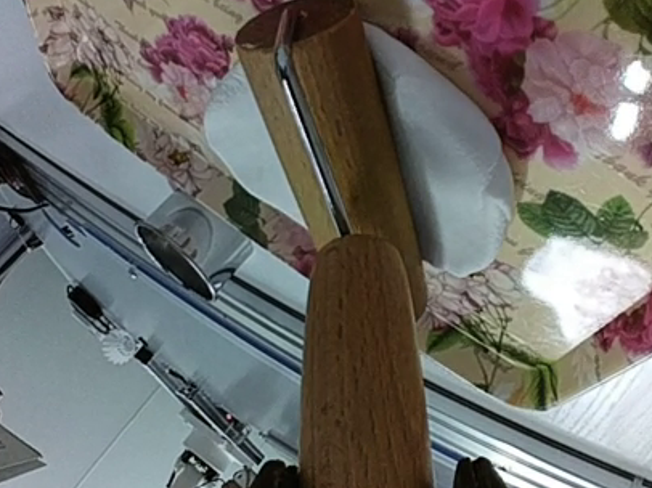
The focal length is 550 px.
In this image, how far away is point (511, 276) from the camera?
180 mm

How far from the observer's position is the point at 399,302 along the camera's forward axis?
0.118 meters

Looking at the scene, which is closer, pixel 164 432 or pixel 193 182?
pixel 193 182

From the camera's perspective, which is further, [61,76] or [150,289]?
[150,289]

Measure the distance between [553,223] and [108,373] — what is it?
5.748 feet

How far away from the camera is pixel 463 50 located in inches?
4.87

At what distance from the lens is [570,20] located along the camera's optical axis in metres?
0.100

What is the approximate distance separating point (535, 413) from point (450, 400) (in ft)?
0.178

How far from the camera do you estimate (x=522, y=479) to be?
30.3 cm

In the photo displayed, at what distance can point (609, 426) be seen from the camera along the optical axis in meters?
0.218

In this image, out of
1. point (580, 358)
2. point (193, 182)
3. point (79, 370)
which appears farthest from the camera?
point (79, 370)

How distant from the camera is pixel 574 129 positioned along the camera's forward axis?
12.0 centimetres

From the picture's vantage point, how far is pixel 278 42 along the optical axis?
0.366ft

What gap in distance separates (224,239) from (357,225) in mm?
165

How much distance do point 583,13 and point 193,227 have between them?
225 mm

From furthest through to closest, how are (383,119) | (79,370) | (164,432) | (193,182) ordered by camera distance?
(164,432), (79,370), (193,182), (383,119)

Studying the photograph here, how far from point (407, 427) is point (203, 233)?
0.206 meters

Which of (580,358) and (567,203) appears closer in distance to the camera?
(567,203)

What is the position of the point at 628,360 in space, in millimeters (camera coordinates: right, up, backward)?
(92, -37, -150)

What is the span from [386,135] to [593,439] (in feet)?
0.649

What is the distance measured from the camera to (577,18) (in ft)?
0.324

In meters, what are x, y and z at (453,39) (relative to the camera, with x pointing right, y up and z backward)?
(0.030, 0.049, -0.123)

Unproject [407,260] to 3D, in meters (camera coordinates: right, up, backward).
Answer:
(0.022, -0.005, -0.147)
